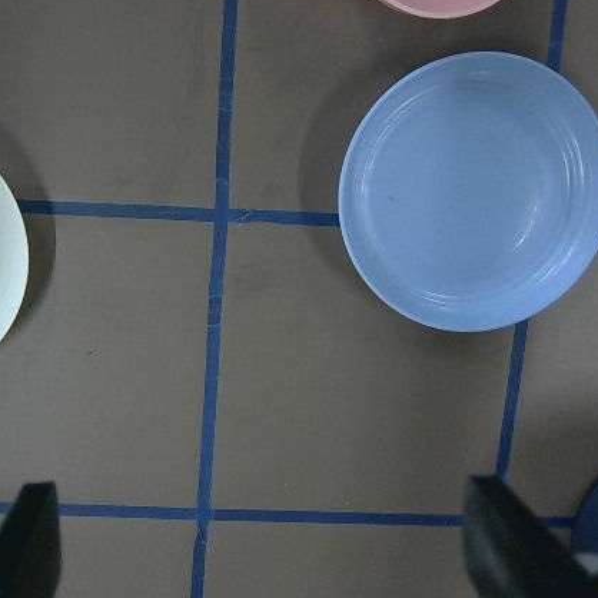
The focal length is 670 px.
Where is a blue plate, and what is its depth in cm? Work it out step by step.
Location: (477, 190)
Edge pixels: (476, 52), (476, 331)
Size in the image = 331 - 52 = 279 px
Physical size: about 20.1 cm
Depth = focal length * physical size / size in the image = 670 * 20.1 / 279 = 48.3 cm
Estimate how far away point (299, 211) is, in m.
0.50
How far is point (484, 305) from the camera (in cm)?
50.2
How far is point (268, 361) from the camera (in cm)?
51.4
